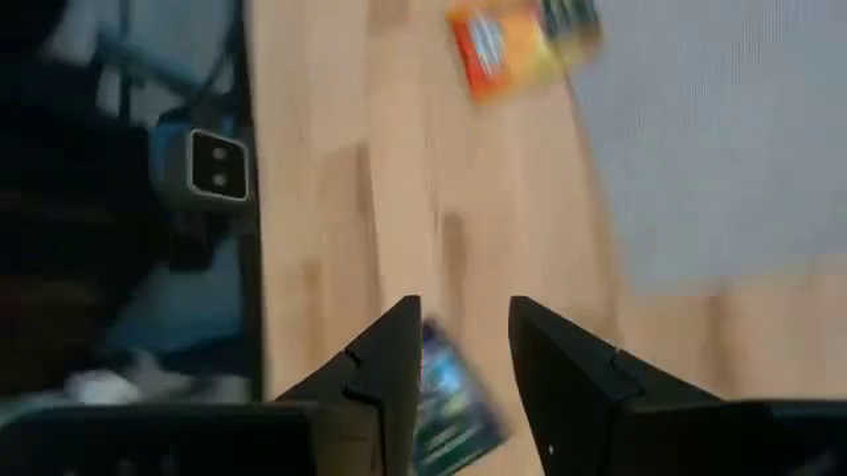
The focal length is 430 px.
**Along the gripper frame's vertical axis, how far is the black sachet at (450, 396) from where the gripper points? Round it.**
It's 11 centimetres down in the gripper's frame.

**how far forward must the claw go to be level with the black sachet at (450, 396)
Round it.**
Roughly 9 centimetres ahead of the tips.

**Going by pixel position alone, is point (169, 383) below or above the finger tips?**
Point (169, 383) appears below the finger tips in the frame.

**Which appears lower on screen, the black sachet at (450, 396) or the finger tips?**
The black sachet at (450, 396) is lower in the picture.

